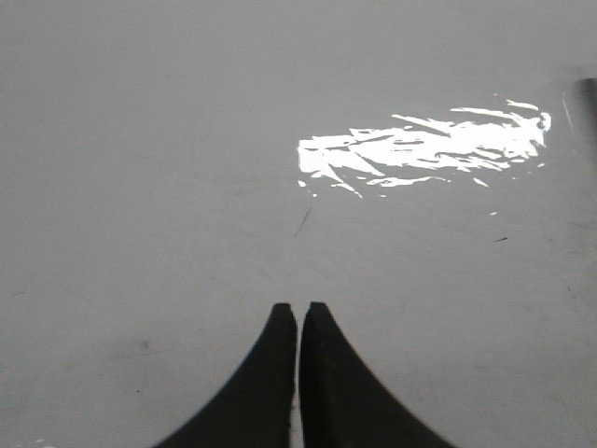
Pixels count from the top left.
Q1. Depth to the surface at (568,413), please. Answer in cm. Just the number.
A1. 18.0

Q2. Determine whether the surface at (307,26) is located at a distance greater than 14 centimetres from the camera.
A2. yes

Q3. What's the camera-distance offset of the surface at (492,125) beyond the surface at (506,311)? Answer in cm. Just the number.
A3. 3.9

